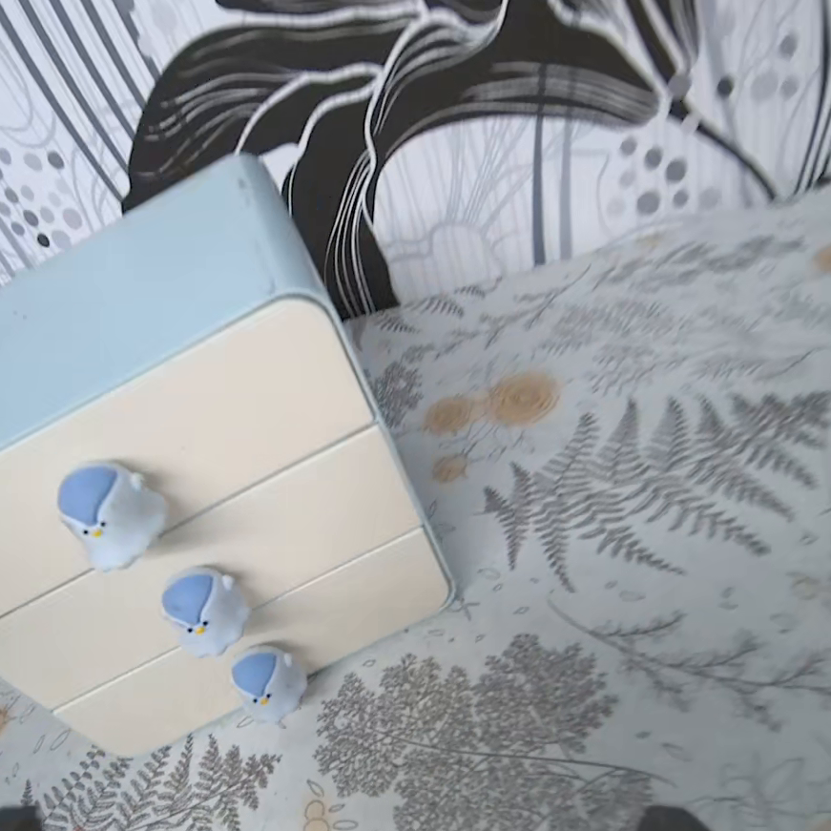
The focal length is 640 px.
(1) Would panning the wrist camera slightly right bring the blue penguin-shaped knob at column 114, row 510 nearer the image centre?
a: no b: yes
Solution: a
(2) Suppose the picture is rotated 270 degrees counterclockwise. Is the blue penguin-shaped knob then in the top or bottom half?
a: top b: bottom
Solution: a
